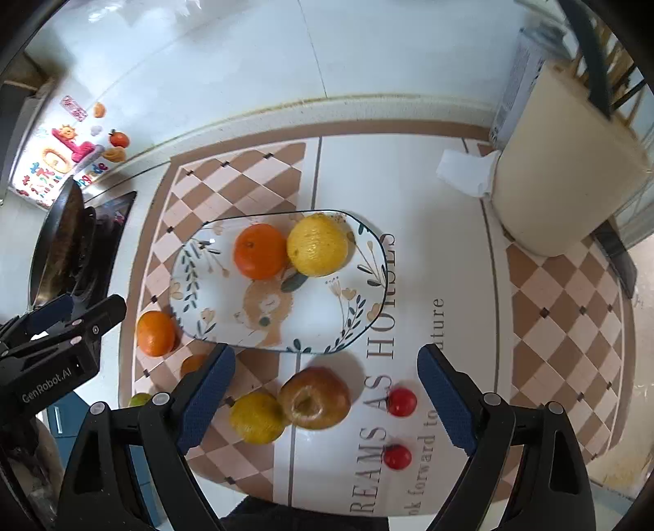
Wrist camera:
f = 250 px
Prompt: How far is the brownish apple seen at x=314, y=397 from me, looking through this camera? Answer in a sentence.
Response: The camera is 0.201 m from the brownish apple seen at x=314, y=397.

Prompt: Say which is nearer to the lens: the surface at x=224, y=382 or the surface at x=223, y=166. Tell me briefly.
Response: the surface at x=224, y=382

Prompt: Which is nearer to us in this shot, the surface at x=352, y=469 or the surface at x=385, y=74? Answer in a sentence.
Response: The surface at x=352, y=469 is closest.

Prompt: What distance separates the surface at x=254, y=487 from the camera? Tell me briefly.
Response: 0.226 m from the camera.

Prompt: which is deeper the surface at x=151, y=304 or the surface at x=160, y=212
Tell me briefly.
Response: The surface at x=160, y=212.

